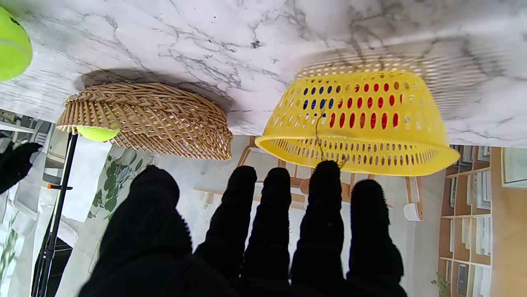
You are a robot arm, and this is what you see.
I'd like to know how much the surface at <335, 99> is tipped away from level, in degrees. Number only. 72
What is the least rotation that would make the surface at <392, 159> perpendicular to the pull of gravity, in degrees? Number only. 78
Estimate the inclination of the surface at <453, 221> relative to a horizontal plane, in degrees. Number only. 88
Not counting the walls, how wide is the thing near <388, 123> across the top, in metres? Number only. 0.16
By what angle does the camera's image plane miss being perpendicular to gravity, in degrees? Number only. 80
